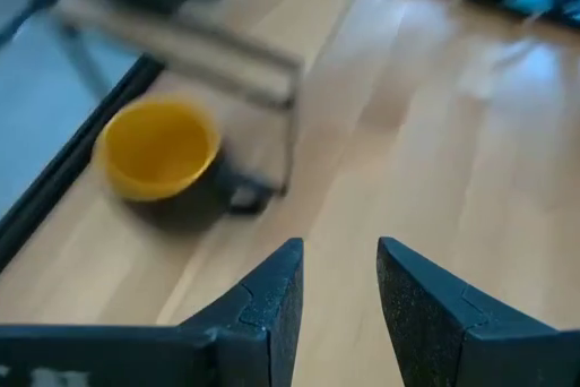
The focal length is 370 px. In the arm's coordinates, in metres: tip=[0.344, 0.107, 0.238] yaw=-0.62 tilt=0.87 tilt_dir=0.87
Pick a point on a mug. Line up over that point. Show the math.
Mug: pixel (162, 158)
Where the gripper would land: (292, 344)
Gap right in the picture ≈ -0.121 m
Gap up in the picture ≈ 0.143 m
Picture right, in the arm's axes = (cos(yaw), sin(yaw)) = (cos(-0.62), sin(-0.62)) = (0.814, -0.581)
Picture up, in the arm's axes = (-sin(yaw), cos(yaw)) = (0.581, 0.814)
Move = gap right × picture right + gap up × picture up = -0.121 × (0.814, -0.581) + 0.143 × (0.581, 0.814) = (-0.015, 0.187) m
New position = tip + move = (0.344, 0.107) + (-0.015, 0.187) = (0.329, 0.294) m
Length of the move = √((-0.015)² + 0.187²) = 0.188 m
Lined up before moving (within 0.02 m)? 0.188 ≥ 0.02, so no
